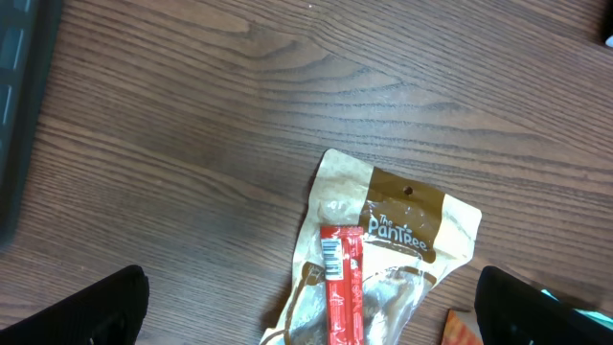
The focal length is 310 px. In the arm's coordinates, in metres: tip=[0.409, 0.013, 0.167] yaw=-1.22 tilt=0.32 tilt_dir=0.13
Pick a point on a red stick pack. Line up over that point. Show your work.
Red stick pack: at (341, 238)
Going straight down, the gripper lands at: (291, 185)
Offset right in the picture ~ 0.039 m
Offset up in the picture ~ -0.037 m
Picture right, in the arm's axes = (cos(yaw), sin(yaw)) = (cos(-1.22), sin(-1.22)) = (0.344, -0.939)
Picture up, in the arm's axes = (-sin(yaw), cos(yaw)) = (0.939, 0.344)
Move = offset right * picture right + offset up * picture up = 0.039 * (0.344, -0.939) + (-0.037) * (0.939, 0.344) = (-0.021, -0.049) m
Goal = tip + move = (0.409, 0.013) + (-0.021, -0.049) = (0.388, -0.036) m
Distance to move = sqrt((-0.021)**2 + (-0.049)**2) = 0.053 m
Lined up before the move (within 0.02 m)? 0.053 >= 0.02, so no
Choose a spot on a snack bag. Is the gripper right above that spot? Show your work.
Snack bag: at (418, 223)
Going straight down, the gripper lands at: (291, 185)
Offset right in the picture ~ 0.105 m
Offset up in the picture ~ -0.029 m
Picture right, in the arm's axes = (cos(yaw), sin(yaw)) = (cos(-1.22), sin(-1.22)) = (0.344, -0.939)
Picture up, in the arm's axes = (-sin(yaw), cos(yaw)) = (0.939, 0.344)
Move = offset right * picture right + offset up * picture up = 0.105 * (0.344, -0.939) + (-0.029) * (0.939, 0.344) = (0.009, -0.109) m
Goal = tip + move = (0.409, 0.013) + (0.009, -0.109) = (0.418, -0.096) m
Distance to move = sqrt(0.009**2 + (-0.109)**2) = 0.109 m
Lined up (within 0.02 m)? 0.109 >= 0.02, so no
